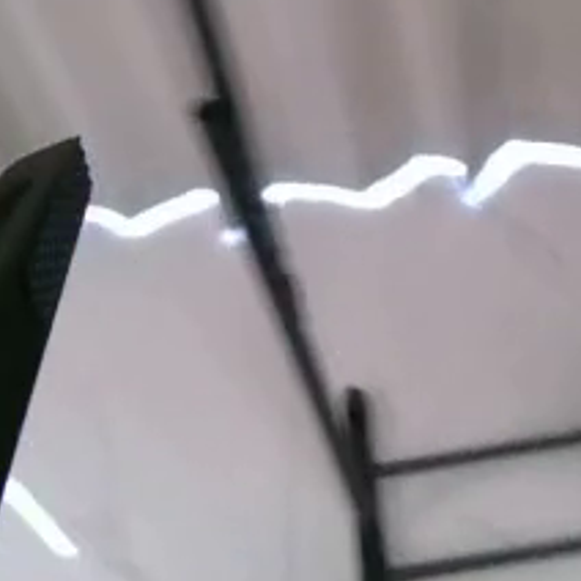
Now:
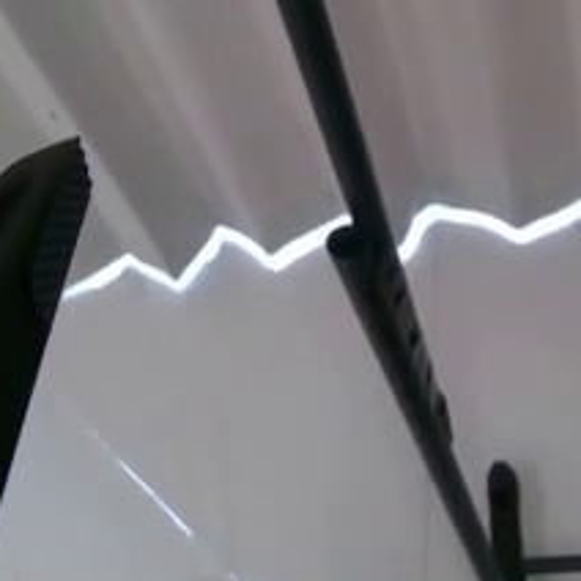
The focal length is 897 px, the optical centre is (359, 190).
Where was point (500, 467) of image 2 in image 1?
[353, 392]
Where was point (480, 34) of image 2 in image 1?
[319, 6]
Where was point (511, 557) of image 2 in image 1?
[363, 464]
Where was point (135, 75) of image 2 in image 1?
[1, 51]
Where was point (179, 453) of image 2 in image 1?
[52, 410]
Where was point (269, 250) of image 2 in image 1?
[129, 217]
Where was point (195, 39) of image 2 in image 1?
[59, 14]
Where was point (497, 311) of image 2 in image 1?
[345, 262]
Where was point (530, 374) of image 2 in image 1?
[376, 313]
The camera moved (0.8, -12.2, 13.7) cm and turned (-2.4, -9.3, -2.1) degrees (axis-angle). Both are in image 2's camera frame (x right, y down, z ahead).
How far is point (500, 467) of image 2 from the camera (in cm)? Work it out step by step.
Same point in image 1: (353, 392)
Lens distortion: small
Without the rotation = (353, 392) rotated by (2.4, 9.3, 2.1) degrees = (492, 357)
Parallax in y = 357 - 467 = -110 px
Pixels from centre = 357 - 190 = 167 px
Depth = (focal length * move down - pixels from centre * move ahead) / parallax = (897 * (-12.2) - 167 * 13.7) / (-110) = (-10943.4 - 2287.9) / (-110) = -13231.3 / (-110) = 120.3 cm
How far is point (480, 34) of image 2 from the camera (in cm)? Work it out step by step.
Same point in image 1: (319, 6)
Lens distortion: small
Without the rotation = (319, 6) rotated by (2.4, 9.3, 2.1) degrees = (473, -34)
Parallax in y = -34 - 34 = -68 px
Pixels from centre = -34 - 190 = -224 px
Depth = (focal length * move down - pixels from centre * move ahead) / parallax = (897 * (-12.2) - (-224) * 13.7) / (-68) = (-10943.4 - (-3068.8)) / (-68) = -7874.6 / (-68) = 115.8 cm
